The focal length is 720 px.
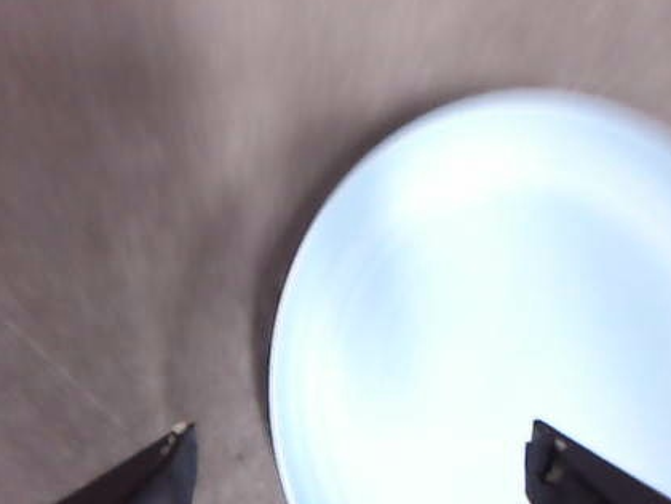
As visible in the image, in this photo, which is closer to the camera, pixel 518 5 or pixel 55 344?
pixel 55 344

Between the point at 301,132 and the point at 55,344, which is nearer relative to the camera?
the point at 55,344

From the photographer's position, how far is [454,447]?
25.2 centimetres

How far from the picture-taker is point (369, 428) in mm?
248

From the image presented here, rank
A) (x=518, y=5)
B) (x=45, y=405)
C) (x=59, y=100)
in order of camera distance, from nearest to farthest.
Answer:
(x=45, y=405)
(x=59, y=100)
(x=518, y=5)

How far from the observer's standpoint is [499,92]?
29.7cm

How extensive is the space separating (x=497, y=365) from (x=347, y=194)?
85mm

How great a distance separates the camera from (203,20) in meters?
0.28

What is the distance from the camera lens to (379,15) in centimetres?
29.4

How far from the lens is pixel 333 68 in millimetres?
283

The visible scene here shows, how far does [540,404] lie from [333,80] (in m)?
0.14

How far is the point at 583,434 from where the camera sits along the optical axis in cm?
26.3

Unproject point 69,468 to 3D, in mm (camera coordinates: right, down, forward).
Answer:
(-83, 67, 226)

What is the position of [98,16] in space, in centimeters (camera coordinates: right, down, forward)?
(-8.3, -8.2, 26.6)

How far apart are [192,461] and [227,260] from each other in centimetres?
13.4

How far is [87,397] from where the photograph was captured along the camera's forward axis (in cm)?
23.2

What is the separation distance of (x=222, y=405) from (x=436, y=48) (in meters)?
0.16

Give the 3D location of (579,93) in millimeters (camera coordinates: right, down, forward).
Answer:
(102, -66, 306)

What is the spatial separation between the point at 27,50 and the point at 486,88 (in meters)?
0.17

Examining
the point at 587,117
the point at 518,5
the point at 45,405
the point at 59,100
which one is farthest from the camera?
the point at 518,5

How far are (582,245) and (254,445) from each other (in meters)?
0.15

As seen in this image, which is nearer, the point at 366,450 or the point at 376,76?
the point at 366,450

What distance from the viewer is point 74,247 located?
0.24 m
